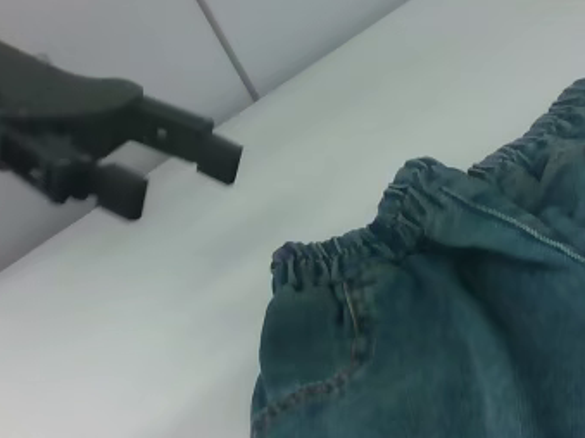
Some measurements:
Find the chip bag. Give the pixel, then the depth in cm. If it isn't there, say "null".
null
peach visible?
No.
Next, the distance between the spot at pixel (330, 345) and the spot at pixel (304, 290). A rough figure will do.
4 cm.
So how far away from us is the spot at pixel (188, 426) in this picture? A rough figure will do.
52 cm.
how far is the spot at pixel (547, 228) from the shorts located at (572, 385) in real life
A rough figure will do. If it isn't there, say "null".
11 cm.
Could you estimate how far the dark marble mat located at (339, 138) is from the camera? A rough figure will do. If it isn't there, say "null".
null
